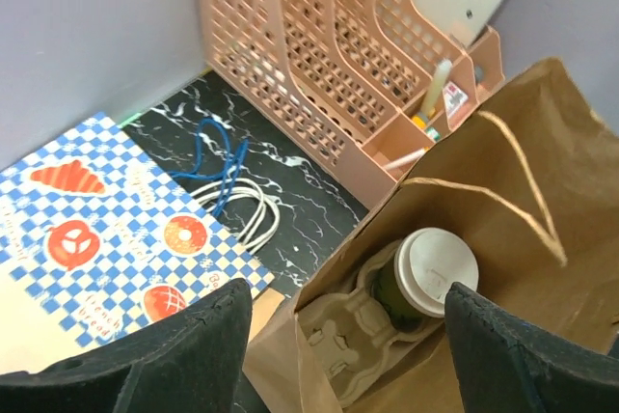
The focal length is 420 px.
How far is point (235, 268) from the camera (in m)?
0.449
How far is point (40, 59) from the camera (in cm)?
38.5
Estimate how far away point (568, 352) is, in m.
0.080
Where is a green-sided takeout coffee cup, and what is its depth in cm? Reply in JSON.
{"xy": [433, 262], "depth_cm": 40.6}
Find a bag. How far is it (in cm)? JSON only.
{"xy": [583, 209], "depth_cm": 30.0}
